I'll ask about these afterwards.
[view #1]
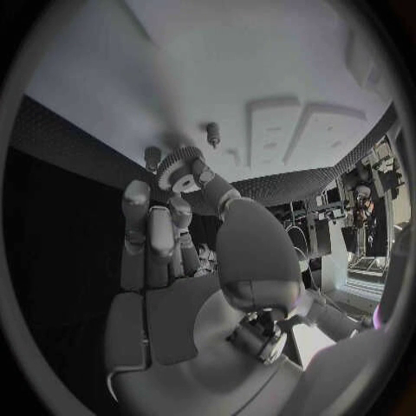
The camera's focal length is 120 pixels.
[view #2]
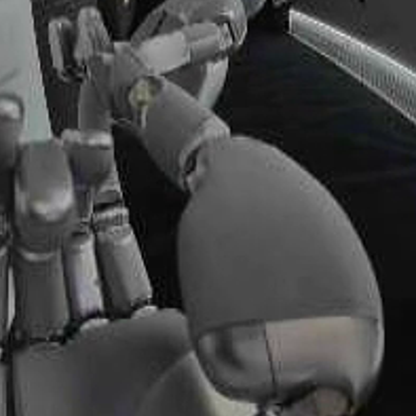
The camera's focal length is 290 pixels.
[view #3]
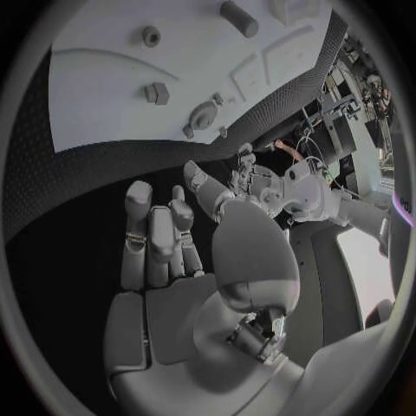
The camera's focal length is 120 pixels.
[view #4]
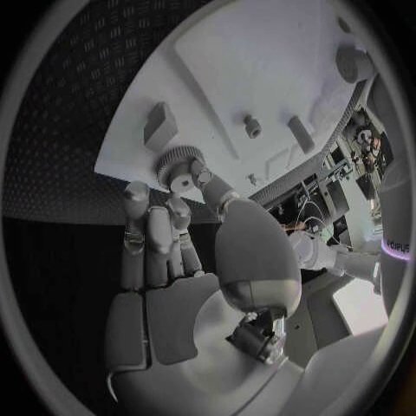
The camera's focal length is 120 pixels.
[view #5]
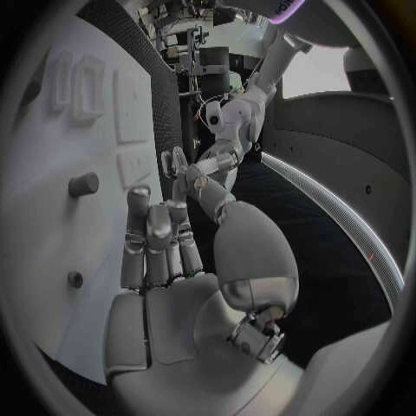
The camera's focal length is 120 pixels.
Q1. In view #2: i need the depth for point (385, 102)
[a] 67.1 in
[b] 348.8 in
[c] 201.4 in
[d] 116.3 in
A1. a

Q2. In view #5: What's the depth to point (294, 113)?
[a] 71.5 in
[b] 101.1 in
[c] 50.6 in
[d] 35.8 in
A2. c

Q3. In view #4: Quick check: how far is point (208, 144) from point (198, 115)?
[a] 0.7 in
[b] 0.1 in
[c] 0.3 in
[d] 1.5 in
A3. d

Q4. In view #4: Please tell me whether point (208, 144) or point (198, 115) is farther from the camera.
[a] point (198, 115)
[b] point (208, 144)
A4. b

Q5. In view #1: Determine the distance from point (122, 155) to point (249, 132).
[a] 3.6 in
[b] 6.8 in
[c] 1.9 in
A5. b

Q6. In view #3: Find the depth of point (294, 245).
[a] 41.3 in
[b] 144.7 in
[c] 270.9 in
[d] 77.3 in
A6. d

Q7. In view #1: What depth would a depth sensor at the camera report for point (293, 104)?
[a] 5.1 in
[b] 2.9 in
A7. b

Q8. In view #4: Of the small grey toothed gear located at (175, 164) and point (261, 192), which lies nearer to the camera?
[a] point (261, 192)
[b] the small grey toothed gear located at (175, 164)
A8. b

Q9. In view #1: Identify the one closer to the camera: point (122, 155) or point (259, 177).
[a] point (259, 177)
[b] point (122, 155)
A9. b

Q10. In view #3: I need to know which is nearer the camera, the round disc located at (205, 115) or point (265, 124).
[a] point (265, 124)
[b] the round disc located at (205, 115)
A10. b

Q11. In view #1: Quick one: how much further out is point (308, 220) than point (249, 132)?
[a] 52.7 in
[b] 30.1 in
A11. b

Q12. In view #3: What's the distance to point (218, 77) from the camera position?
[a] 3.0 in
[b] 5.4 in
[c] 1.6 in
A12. b

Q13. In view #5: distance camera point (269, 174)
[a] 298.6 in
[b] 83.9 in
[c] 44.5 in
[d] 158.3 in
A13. b

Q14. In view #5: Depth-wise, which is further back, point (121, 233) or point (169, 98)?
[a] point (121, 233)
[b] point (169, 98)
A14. b

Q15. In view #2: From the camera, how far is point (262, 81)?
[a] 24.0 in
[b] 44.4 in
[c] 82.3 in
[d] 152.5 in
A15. c

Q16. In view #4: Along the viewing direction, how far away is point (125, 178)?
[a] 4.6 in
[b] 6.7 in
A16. a

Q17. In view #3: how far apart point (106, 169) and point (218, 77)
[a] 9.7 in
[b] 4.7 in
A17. a

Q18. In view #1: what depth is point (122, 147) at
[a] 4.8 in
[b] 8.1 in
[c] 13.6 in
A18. a

